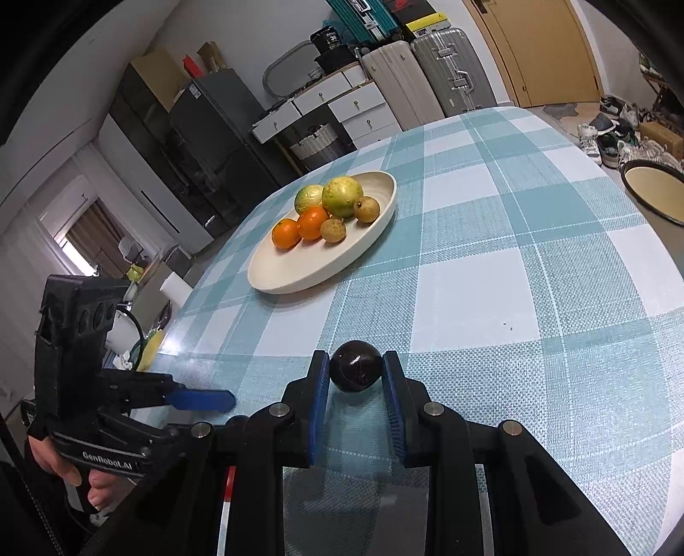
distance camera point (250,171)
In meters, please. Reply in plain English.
The camera sees point (250,171) at a depth of 2.189 m.
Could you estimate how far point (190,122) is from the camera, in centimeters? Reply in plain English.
Point (190,122) appears at a camera distance of 179.2 cm.
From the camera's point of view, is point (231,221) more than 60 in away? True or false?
True
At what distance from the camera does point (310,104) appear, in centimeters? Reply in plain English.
The distance between the lens and point (310,104) is 153.7 cm.
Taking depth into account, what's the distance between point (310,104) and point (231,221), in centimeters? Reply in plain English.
Taking depth into account, point (310,104) and point (231,221) are 187.0 cm apart.
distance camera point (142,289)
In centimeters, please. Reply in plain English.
Point (142,289) lies at roughly 109.0 cm from the camera.
